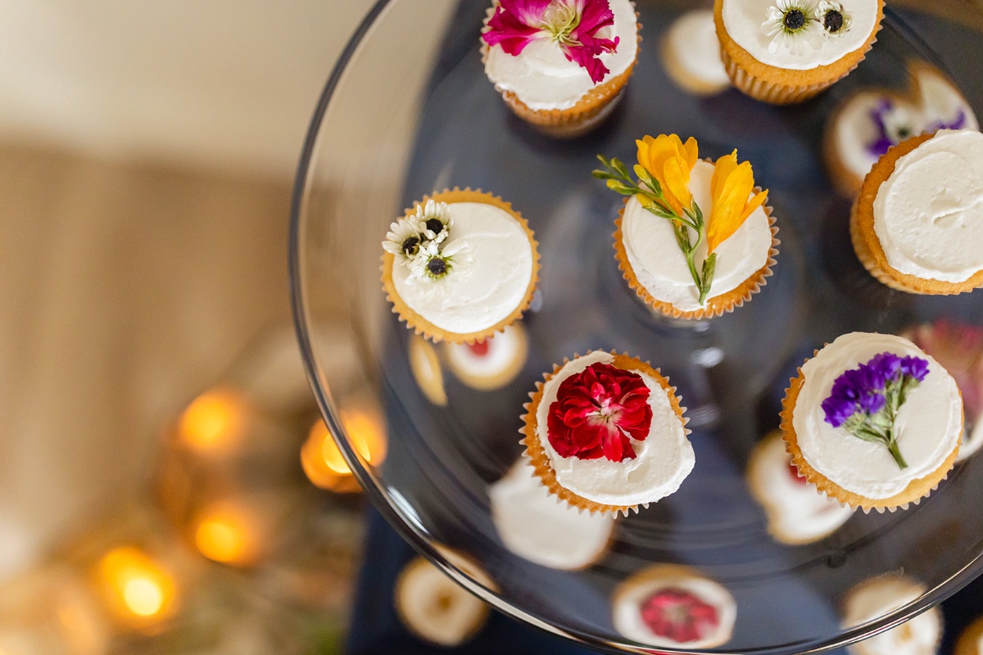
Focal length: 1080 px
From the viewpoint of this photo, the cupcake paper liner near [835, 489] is 16.3 inches away.
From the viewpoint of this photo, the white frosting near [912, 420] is 15.9 inches away.
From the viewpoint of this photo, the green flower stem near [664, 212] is 15.9 inches away.
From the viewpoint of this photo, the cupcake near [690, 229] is 16.3 inches away.
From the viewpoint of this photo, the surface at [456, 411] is 17.7 inches away.
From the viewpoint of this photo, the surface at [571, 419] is 15.7 inches away.
